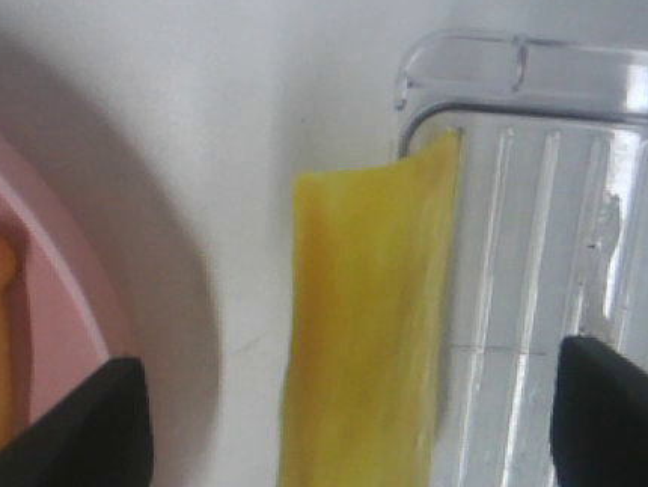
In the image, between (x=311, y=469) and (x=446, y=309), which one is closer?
(x=311, y=469)

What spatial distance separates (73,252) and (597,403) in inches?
4.43

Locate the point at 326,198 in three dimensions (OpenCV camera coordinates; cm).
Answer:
(0.0, -0.7, 11.1)

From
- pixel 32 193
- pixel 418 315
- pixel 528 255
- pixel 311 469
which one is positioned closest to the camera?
pixel 311 469

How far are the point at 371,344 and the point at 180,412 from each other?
94mm

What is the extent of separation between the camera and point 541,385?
0.633ft

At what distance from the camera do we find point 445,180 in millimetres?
158

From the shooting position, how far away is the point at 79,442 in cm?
9.4

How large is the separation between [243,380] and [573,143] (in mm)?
101

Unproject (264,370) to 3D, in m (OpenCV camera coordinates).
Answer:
(-0.015, 0.033, 0.197)

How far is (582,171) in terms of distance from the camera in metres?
0.178

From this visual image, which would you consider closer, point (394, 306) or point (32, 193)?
point (394, 306)

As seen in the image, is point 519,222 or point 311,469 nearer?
point 311,469

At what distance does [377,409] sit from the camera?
0.423 ft

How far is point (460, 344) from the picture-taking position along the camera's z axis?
0.627 ft

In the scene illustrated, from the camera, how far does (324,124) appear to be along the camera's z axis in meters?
0.179

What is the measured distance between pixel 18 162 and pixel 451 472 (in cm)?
13.2

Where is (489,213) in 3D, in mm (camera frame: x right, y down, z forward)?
(40, -7, 182)

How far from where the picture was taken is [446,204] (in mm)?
168

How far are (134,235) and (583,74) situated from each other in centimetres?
11.4

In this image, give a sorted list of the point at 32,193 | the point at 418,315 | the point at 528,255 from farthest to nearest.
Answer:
the point at 528,255 > the point at 32,193 > the point at 418,315

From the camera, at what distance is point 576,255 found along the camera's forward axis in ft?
0.602
